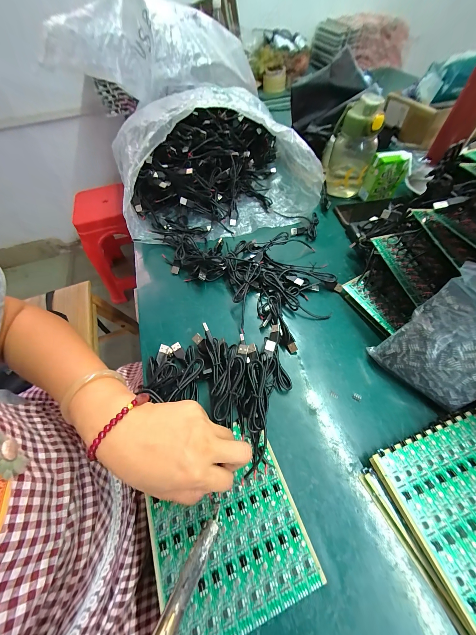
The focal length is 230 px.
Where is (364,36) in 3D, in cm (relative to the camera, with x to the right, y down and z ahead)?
(56.5, -125.0, 101.6)

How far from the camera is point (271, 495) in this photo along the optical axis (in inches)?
9.47

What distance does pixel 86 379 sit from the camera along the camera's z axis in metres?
0.228

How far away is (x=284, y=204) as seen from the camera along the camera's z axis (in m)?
0.544

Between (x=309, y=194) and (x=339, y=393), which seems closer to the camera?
(x=339, y=393)

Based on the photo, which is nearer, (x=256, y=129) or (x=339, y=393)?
(x=339, y=393)

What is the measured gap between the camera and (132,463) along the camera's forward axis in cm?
18.9

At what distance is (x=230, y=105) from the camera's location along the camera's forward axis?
349mm

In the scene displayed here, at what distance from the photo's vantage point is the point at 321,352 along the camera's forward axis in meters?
0.331

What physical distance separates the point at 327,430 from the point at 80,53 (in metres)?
0.819

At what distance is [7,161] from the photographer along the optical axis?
1.088 metres

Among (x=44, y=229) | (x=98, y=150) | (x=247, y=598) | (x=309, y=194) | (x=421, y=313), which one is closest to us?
(x=247, y=598)

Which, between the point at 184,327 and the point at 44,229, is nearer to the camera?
the point at 184,327

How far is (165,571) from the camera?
8.27 inches

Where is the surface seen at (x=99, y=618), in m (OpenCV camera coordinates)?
(-0.154, 0.334, 0.253)

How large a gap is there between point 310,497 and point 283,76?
56.84 inches

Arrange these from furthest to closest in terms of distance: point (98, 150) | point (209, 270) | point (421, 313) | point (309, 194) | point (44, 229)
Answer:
point (44, 229) > point (98, 150) > point (309, 194) > point (209, 270) > point (421, 313)

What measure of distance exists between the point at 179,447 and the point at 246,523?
11.7 centimetres

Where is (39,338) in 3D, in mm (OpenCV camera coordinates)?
(-223, 23, 256)

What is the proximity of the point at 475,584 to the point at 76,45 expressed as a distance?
95.9 centimetres

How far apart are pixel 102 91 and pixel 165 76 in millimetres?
552

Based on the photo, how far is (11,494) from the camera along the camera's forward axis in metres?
0.169

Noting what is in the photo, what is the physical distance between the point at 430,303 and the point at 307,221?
314 mm
